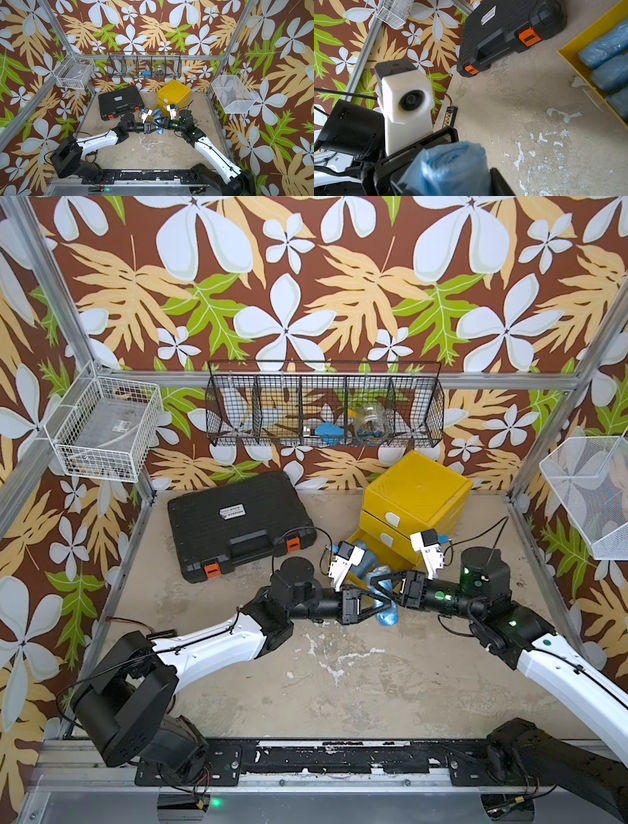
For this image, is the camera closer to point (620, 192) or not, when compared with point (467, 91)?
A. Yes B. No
A
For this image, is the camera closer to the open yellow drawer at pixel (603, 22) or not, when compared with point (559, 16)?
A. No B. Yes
B
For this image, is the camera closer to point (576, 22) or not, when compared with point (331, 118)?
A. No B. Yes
A
